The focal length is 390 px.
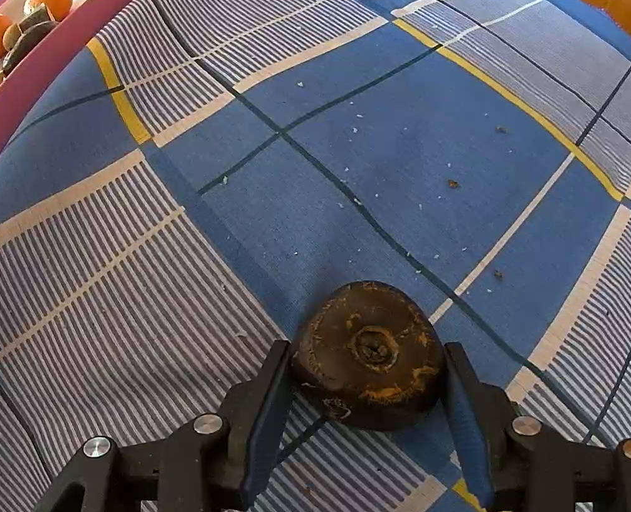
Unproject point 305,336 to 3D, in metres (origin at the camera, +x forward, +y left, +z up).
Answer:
(0.108, 0.003, -0.023)

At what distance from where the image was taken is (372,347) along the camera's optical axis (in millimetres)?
101

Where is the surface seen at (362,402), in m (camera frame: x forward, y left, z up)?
(0.095, -0.011, -0.038)

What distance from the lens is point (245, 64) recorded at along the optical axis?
17.6cm

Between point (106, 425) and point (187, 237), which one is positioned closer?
point (106, 425)

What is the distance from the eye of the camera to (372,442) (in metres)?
0.109

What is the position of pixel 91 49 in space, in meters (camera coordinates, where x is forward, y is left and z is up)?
(0.157, 0.123, 0.106)

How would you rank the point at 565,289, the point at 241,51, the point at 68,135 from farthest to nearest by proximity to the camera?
1. the point at 241,51
2. the point at 68,135
3. the point at 565,289

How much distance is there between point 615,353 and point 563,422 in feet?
0.126

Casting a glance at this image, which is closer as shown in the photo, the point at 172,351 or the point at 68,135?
the point at 172,351

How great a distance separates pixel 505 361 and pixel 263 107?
14.4 centimetres

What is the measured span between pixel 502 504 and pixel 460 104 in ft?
0.549

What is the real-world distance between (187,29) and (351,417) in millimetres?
213

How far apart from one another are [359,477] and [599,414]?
0.303 ft

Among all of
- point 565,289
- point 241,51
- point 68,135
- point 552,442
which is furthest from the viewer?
point 241,51

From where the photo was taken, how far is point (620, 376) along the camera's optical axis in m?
0.111

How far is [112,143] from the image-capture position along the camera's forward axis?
0.505 ft

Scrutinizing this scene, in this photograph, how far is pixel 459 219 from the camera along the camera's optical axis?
141mm

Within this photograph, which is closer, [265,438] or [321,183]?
[265,438]

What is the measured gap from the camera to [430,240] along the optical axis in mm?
138

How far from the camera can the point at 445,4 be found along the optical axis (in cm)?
20.5

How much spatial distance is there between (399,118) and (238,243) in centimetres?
9.0

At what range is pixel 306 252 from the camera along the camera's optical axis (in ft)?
0.445
